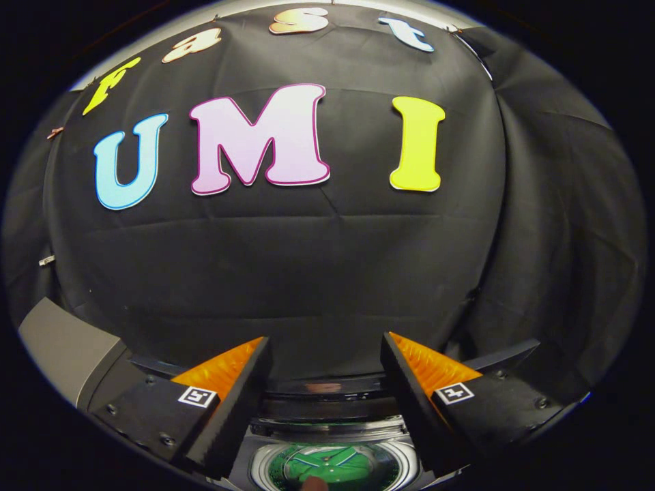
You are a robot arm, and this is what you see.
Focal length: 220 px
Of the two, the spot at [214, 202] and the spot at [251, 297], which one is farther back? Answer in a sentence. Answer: The spot at [251, 297] sits farther back.
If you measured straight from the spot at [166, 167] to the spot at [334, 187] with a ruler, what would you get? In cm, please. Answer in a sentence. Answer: They're about 45.4 cm apart.
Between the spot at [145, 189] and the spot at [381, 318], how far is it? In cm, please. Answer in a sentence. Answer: They're about 82.9 cm apart.
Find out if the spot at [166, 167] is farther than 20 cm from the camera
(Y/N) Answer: Y
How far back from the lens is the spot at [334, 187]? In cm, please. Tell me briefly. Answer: Around 51.4 cm.
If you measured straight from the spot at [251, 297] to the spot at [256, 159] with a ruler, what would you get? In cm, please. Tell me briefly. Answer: Looks like 41.4 cm.
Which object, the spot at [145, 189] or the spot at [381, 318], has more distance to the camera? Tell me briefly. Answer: Farther: the spot at [381, 318]
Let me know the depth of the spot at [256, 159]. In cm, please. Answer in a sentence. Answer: I'd estimate 47.3 cm.
